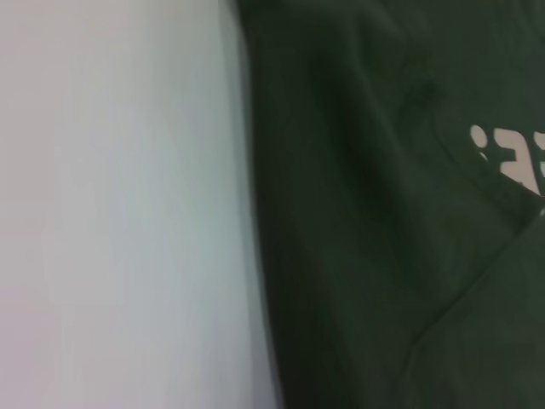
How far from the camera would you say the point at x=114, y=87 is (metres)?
0.181 m
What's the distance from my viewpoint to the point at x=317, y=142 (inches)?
8.4 in
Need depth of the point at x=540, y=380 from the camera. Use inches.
10.2 in
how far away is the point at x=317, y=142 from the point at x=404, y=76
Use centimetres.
8.1 cm
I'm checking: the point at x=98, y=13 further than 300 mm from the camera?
no
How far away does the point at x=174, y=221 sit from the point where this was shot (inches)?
7.1 in
